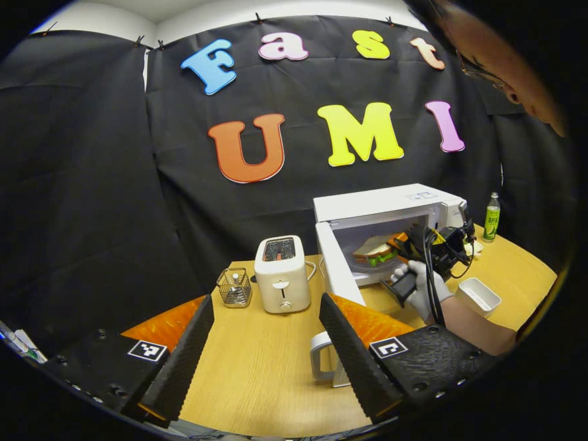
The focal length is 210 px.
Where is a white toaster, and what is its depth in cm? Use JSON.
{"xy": [280, 258], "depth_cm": 48.1}
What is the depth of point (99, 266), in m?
0.504
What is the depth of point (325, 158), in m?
0.812
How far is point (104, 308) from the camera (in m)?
0.477
